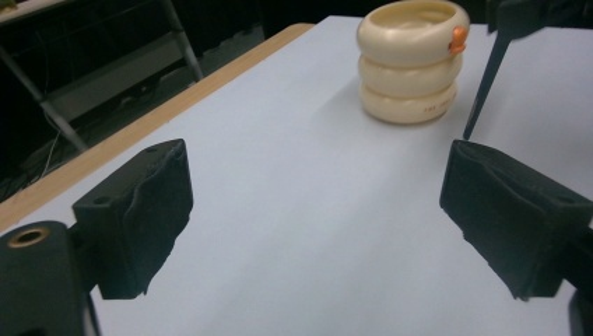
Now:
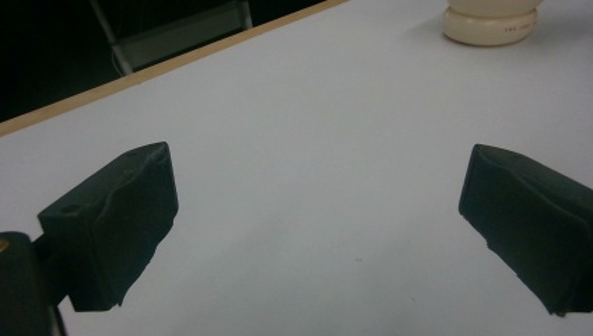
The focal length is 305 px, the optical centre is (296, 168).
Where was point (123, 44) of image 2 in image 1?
[53, 97]
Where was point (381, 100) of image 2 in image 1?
[293, 229]
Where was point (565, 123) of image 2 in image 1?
hidden
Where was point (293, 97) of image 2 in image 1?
[194, 233]
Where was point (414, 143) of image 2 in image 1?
[329, 310]
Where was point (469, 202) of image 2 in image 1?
on the gripper
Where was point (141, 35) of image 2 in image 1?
[74, 85]
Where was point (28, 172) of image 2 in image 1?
out of view
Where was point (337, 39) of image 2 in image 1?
[251, 124]
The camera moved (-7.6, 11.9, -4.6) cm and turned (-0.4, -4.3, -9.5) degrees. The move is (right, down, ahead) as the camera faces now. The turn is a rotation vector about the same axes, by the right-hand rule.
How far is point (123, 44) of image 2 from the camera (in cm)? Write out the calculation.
In image 1: (53, 97)
Lens distortion: small
With the camera's turn undone = (53, 97) rotated by (0.4, 4.3, 9.5) degrees = (102, 63)
Disparity in x = 102 - 123 = -21 px
Pixels from centre = 102 - 296 = -194 px
Depth = (focal length · move right - pixels from centre · move ahead) / disparity = (305 · (-7.6) - (-194) · (-4.6)) / (-21) = (-2318 - 892.4) / (-21) = -3210.4 / (-21) = 152.9 cm
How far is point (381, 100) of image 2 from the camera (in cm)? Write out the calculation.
In image 1: (293, 229)
Lens distortion: small
With the camera's turn undone = (293, 229) rotated by (0.4, 4.3, 9.5) degrees = (306, 227)
Disparity in y = 227 - 100 = 127 px
Pixels from centre = 227 - 168 = 59 px
Depth = (focal length · move down - pixels from centre · move ahead) / disparity = (305 · 11.9 - 59 · (-4.6)) / 127 = (3629.5 - (-271.4)) / 127 = 3900.9 / 127 = 30.7 cm
